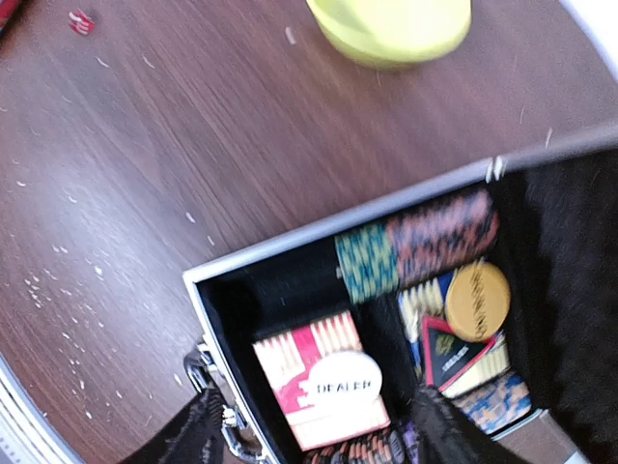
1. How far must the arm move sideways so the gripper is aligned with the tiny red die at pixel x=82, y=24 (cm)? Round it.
It's 21 cm left.
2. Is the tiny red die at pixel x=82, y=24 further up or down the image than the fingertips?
The tiny red die at pixel x=82, y=24 is further up in the image.
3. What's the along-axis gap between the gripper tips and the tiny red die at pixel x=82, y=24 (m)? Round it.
Still 0.20 m.
